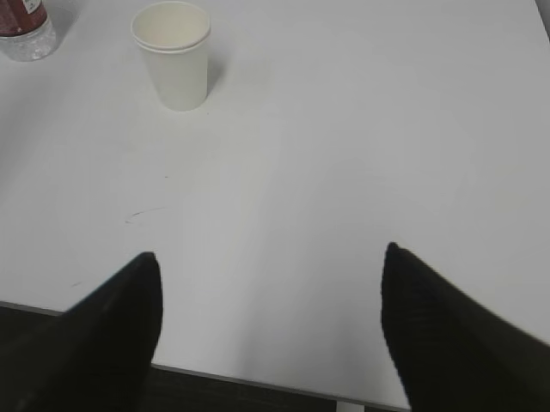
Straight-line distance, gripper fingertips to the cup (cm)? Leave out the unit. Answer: 36.9
